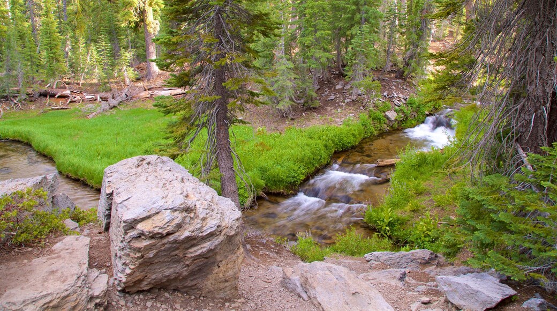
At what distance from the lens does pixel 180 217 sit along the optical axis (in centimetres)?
399

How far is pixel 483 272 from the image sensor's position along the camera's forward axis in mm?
4914

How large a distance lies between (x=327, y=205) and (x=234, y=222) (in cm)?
709

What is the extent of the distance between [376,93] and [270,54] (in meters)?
6.96

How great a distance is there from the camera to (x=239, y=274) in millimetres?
4742

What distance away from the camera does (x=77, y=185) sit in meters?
12.7

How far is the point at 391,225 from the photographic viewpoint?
347 inches

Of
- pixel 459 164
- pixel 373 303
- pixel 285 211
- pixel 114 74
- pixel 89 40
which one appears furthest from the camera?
pixel 89 40

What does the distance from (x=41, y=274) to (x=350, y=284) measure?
4.10 metres

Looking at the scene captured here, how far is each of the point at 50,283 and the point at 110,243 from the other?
1.60m

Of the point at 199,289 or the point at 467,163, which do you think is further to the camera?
the point at 467,163

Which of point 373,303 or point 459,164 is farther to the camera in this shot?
point 459,164

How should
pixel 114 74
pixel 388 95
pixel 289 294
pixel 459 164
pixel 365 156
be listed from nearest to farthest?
pixel 289 294 → pixel 459 164 → pixel 365 156 → pixel 388 95 → pixel 114 74

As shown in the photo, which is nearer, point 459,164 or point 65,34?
point 459,164

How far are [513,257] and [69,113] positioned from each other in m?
28.3

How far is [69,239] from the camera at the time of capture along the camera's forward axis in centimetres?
466

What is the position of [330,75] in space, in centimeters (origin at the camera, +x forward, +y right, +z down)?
(2284, 388, -598)

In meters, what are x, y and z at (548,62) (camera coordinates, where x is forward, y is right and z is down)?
(4.75, 4.21, -1.45)

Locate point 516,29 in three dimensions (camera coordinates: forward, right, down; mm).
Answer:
(5172, 4050, -2146)

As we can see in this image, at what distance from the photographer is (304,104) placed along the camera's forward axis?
1909 cm

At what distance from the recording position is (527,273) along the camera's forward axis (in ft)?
12.6

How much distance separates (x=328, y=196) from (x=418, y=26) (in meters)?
14.3

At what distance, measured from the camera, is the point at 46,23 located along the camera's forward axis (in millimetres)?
33344
